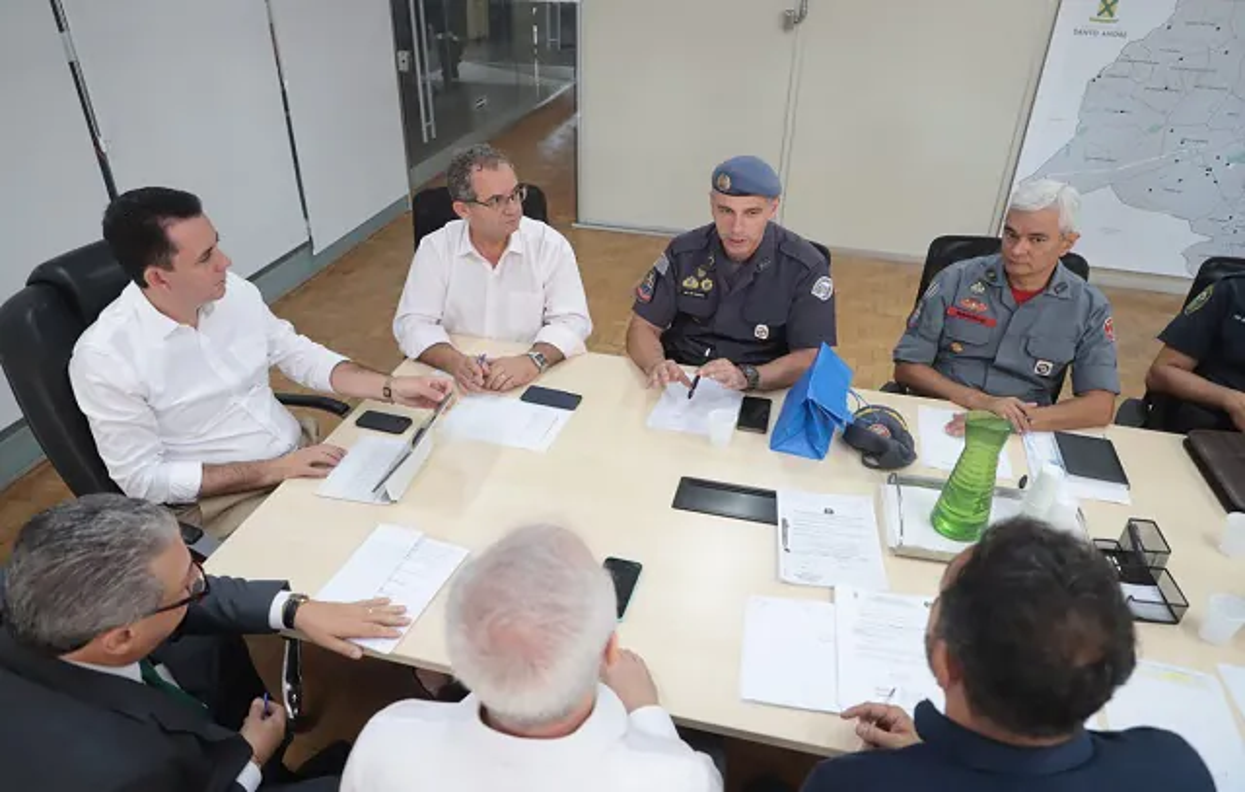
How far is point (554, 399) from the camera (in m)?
2.104
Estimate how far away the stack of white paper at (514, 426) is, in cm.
200.2
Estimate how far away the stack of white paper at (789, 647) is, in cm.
136.8
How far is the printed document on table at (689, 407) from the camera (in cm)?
207.6
